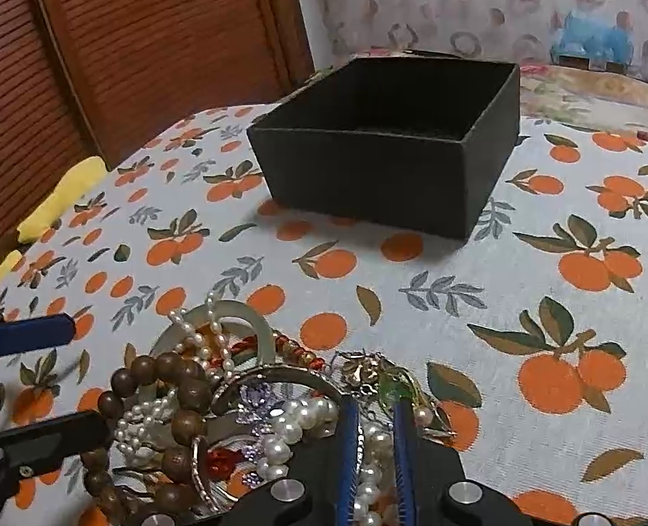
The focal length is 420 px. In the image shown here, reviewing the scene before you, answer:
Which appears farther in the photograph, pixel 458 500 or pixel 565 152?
pixel 565 152

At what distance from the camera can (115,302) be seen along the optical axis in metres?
0.244

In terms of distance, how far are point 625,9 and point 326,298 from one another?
6.738 ft

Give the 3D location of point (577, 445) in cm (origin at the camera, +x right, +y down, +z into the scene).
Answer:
(8.6, 6.2, 11.4)

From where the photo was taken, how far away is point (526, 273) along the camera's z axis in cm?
17.7

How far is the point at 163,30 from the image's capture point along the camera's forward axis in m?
0.907

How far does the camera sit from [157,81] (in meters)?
0.939

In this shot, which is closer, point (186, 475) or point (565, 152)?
point (186, 475)

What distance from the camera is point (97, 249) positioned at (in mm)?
305

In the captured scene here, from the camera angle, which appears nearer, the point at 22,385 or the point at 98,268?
the point at 22,385

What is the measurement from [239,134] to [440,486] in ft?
1.215

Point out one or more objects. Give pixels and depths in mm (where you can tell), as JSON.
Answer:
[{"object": "metal bangle", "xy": [283, 376]}, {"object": "white pearl strand", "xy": [372, 488]}, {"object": "brown slatted door", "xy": [39, 20]}, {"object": "patterned bed", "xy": [616, 95], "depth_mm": 929}]

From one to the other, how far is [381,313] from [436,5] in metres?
2.099

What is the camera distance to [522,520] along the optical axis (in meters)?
0.062

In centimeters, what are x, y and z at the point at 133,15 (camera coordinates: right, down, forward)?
(-48.1, -61.2, 81.6)

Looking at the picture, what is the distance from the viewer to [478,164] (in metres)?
0.188

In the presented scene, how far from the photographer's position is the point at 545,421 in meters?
0.125

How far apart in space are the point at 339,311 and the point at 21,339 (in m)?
0.173
